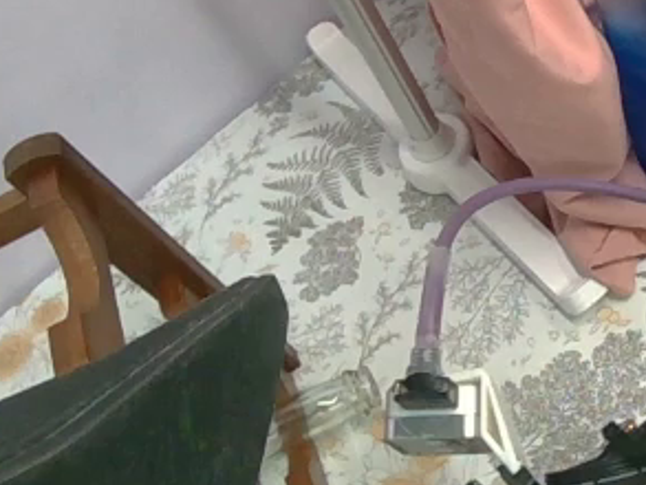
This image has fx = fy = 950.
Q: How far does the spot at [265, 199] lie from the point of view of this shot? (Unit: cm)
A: Roughly 79.5 centimetres from the viewpoint.
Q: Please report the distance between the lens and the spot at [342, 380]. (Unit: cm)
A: 65.3 centimetres, roughly.
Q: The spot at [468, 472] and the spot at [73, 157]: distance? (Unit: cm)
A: I'd say 29.9 centimetres.
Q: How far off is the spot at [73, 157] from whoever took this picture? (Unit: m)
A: Roughly 0.507 metres.
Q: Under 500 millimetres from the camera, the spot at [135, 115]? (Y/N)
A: N.
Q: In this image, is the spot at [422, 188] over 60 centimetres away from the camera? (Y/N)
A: Y.
